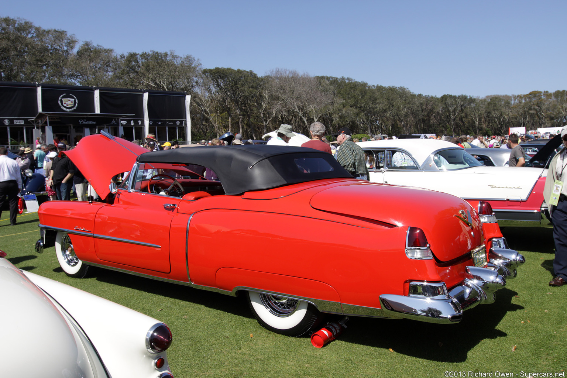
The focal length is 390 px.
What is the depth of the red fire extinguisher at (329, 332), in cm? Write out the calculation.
Edge pixels: (311, 343), (348, 318)
Physical size ~ 37.2 cm
Apparent size = sqrt((348 - 311)**2 + (343 - 318)**2) = 45 px
Depth = focal length * physical size / apparent size = 390 * 37.2 / 45 = 322.4 cm
